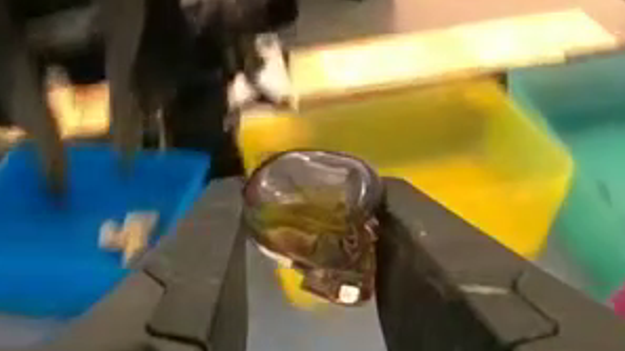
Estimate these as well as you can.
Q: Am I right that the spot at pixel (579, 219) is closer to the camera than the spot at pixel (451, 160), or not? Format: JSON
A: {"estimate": true}
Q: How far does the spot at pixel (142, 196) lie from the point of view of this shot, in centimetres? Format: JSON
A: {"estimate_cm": 48.6}
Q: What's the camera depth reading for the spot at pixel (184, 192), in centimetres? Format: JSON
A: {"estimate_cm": 46.7}
